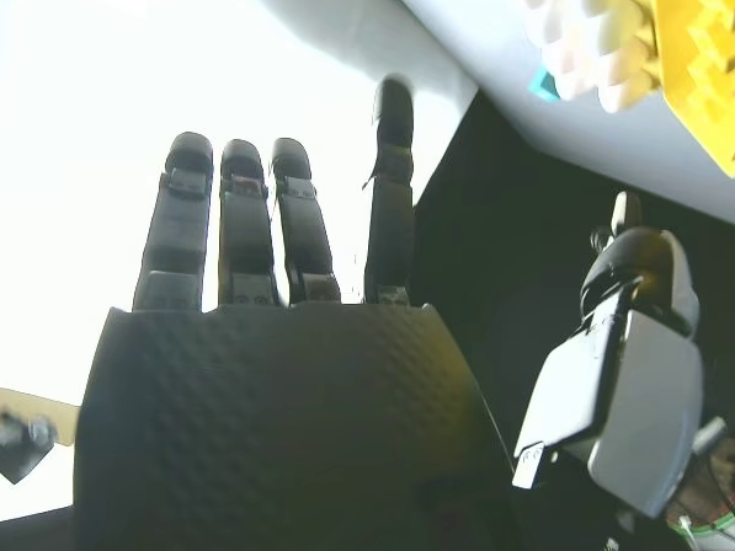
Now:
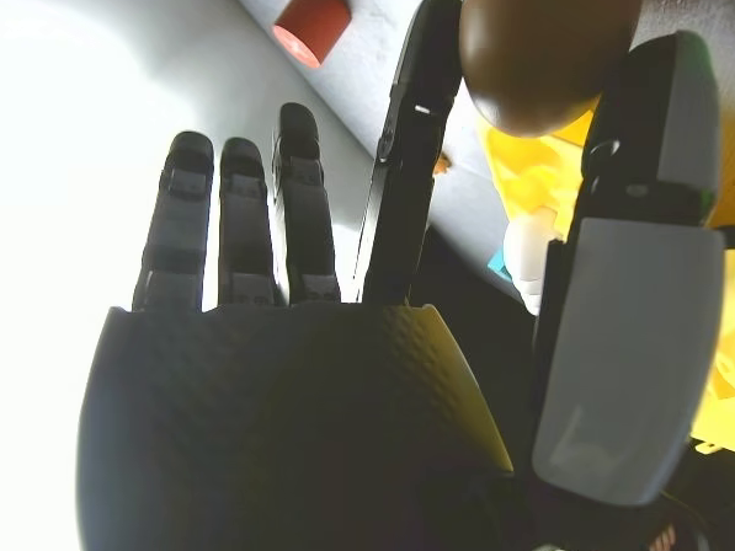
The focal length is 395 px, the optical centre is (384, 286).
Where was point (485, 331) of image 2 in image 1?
[550, 203]
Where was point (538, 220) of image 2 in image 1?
out of view
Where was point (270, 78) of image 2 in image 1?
out of view
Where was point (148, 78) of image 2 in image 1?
out of view
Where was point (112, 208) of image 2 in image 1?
[193, 66]
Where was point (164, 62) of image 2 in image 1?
out of view
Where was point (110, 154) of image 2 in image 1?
[185, 13]
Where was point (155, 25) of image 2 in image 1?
out of view
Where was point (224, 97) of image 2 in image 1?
out of view
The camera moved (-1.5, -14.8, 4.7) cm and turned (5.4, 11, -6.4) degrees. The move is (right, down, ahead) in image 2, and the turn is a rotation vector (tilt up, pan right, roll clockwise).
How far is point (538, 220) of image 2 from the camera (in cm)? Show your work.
Same point in image 1: out of view, so can't triangulate
Depth ≈ 22.6 cm
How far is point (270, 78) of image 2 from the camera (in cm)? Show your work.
Same point in image 1: out of view, so can't triangulate
Depth ≈ 33.1 cm
